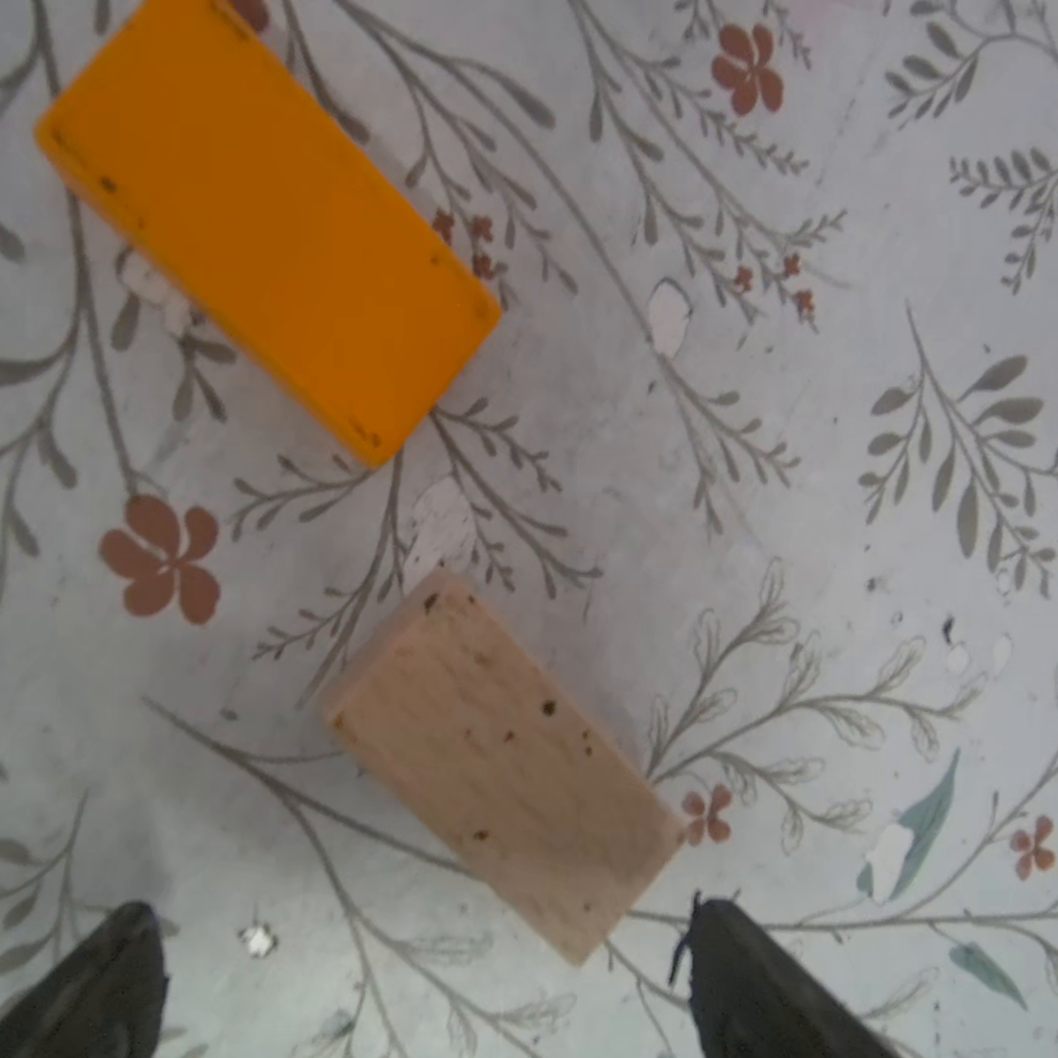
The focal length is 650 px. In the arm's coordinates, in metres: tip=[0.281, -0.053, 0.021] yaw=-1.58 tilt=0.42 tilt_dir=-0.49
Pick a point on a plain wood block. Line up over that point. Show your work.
Plain wood block: pixel (458, 722)
Going straight down, the gripper lands at: (405, 866)
Gap right in the image ≈ 0.006 m
Gap up in the image ≈ 0.029 m
Image right, in the arm's axes = (cos(yaw), sin(yaw)) = (cos(-1.58), sin(-1.58)) = (-0.009, -1.000)
Image up, in the arm's axes = (-sin(yaw), cos(yaw)) = (1.000, -0.009)
Move = gap right × image right + gap up × image up = 0.006 × (-0.009, -1.000) + 0.029 × (1.000, -0.009) = (0.029, -0.006) m
New position = tip + move = (0.281, -0.053) + (0.029, -0.006) = (0.310, -0.059) m
Distance to move = √(0.029² + (-0.006)²) = 0.030 m
Lined up already (within 0.02 m)? 0.030 ≥ 0.02, so no
